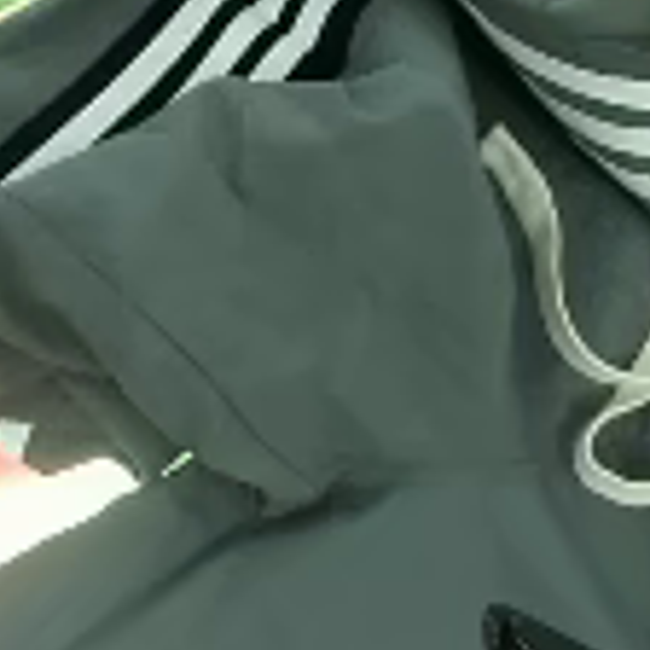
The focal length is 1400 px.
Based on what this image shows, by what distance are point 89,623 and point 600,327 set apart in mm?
197

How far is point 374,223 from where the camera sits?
44.7cm

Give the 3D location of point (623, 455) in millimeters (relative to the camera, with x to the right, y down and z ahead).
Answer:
(96, 43, 463)

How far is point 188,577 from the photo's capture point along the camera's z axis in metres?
0.415

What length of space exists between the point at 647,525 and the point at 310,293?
0.432 feet

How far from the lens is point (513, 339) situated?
468 mm

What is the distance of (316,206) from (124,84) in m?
0.080

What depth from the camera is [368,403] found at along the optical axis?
17.10 inches

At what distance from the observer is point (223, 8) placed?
0.486 m

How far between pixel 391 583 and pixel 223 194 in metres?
0.130

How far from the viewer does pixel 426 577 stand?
0.429m

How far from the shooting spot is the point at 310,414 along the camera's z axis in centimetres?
42.5

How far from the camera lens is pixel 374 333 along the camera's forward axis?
0.440 meters

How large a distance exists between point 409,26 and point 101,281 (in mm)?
156

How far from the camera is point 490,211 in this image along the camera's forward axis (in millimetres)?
459

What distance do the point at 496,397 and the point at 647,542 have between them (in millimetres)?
67

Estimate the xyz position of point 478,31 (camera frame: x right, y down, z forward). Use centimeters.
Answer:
(5.3, -10.2, 50.1)

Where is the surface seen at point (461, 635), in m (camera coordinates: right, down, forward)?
(0.041, 0.094, 0.424)
